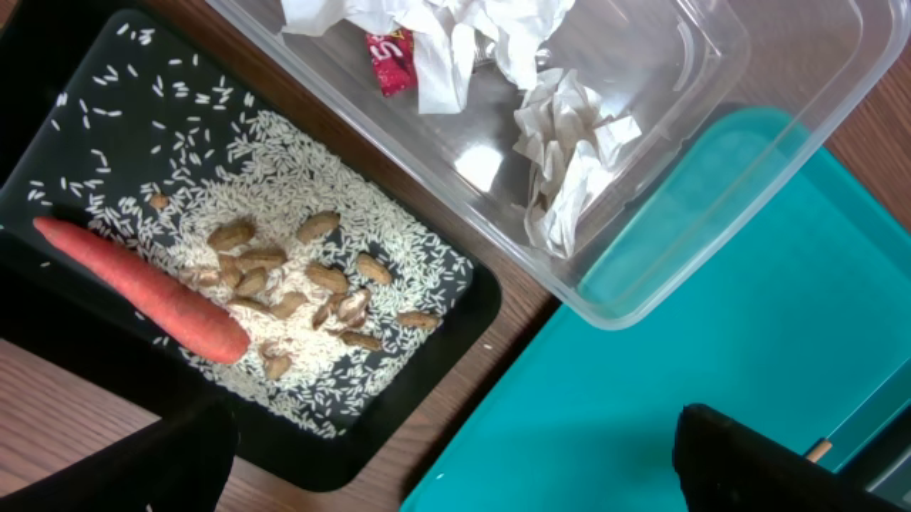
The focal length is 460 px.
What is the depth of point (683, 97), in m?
0.286
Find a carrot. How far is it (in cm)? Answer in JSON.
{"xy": [194, 320], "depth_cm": 26.9}
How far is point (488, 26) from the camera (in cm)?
21.1
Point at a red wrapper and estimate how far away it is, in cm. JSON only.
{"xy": [390, 47], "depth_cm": 22.5}
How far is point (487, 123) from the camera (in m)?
0.277
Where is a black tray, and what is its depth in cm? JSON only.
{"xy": [87, 336], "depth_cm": 27.2}
